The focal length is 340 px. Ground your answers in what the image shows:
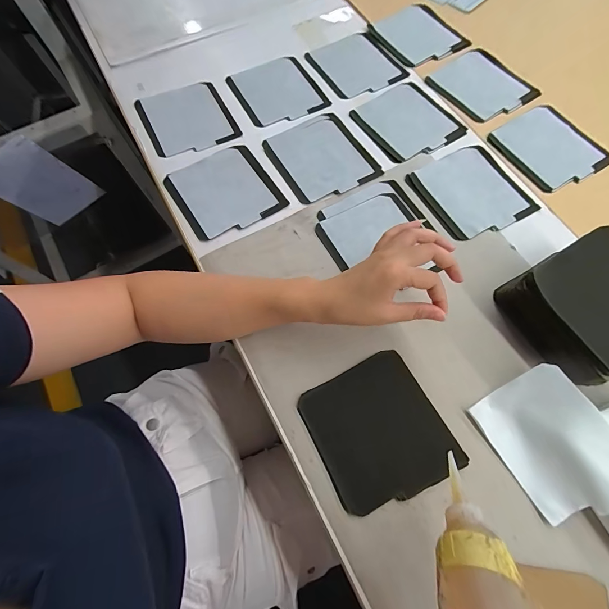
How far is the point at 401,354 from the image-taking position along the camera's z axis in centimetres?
38.8

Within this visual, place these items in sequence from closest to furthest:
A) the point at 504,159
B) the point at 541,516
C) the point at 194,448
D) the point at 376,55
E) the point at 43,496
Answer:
the point at 43,496
the point at 541,516
the point at 194,448
the point at 504,159
the point at 376,55

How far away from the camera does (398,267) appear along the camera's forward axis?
0.318 meters

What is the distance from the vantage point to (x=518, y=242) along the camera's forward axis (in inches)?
17.05

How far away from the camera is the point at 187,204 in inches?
18.00

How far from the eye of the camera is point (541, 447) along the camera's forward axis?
0.341 metres

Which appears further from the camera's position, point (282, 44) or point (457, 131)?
point (282, 44)

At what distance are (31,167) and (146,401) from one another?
56.0 centimetres

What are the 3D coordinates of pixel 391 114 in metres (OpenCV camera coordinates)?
(0.137, -0.299, 0.514)

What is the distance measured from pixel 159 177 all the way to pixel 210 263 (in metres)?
0.153

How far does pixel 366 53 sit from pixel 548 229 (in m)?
0.411

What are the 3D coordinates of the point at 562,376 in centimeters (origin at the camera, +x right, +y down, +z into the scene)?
(26.7, 7.4, 34.2)

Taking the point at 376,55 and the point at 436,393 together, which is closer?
the point at 436,393

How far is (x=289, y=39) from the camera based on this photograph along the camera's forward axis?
0.566 metres

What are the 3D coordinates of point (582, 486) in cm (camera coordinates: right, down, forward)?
(26.7, 17.4, 32.0)

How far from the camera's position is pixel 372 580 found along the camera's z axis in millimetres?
320

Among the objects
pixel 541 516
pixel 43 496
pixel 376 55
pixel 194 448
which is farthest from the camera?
pixel 376 55

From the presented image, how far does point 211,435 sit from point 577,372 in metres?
0.457

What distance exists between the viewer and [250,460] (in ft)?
1.834

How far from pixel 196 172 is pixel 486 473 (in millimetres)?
512

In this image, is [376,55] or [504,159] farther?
[376,55]

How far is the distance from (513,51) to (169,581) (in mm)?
923

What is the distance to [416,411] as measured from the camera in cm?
36.7
